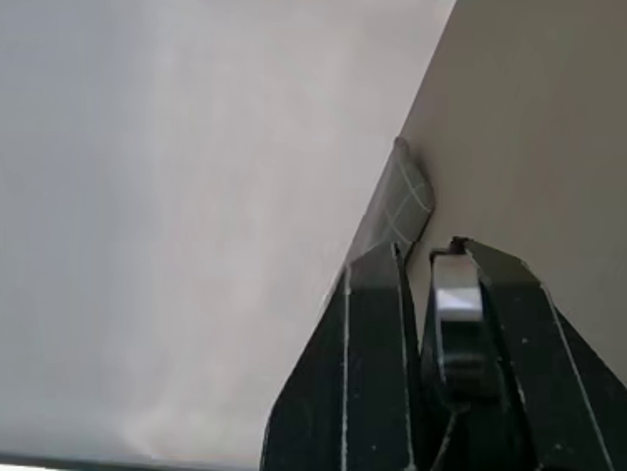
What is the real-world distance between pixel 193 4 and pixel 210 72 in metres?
0.103

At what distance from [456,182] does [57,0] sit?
2.024 ft

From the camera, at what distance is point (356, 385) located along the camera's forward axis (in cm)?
6.4

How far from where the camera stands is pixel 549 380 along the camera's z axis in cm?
6.4

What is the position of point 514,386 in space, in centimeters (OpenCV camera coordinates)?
(2.0, 1.5, 6.4)

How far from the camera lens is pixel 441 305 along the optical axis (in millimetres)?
73

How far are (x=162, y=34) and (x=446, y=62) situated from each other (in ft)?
1.467

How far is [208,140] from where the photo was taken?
102.7cm

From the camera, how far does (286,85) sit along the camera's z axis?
95.2 centimetres

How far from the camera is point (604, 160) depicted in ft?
1.122

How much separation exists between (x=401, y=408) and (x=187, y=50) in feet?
3.023

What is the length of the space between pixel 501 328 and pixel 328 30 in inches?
34.04

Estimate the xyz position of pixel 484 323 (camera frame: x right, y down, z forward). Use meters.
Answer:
(0.019, 0.010, 0.071)

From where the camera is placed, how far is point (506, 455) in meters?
0.061

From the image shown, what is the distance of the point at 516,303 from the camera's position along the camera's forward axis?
0.074 metres

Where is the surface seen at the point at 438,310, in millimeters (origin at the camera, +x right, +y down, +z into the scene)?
(14, 8, 72)

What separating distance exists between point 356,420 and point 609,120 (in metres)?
0.332

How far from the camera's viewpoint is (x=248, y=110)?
0.987m
